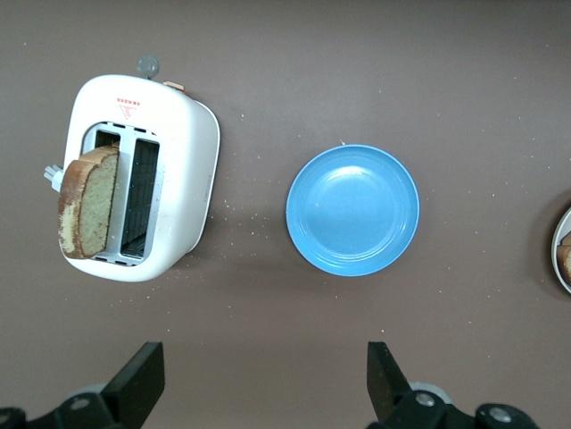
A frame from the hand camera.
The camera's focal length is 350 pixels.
How far left/right must the TCP travel to sit in line with the blue plate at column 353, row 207, in m? Roughly is fine. Count left as positive.
Answer: -0.11
How far left/right must the TCP travel to sit in line with the toaster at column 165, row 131, in m? Roughly is fine. Positive means left.
Answer: +0.12
How far does the hand need to go straight ahead to be even with the toaster, in m? Roughly is fine.
Answer: 0.20
How far in the gripper's pointing direction does the blue plate lie beyond the fingertips, in m? Roughly is fine.
Answer: 0.37
which way in the cam pic up or down so the jaws face the toaster
Answer: up
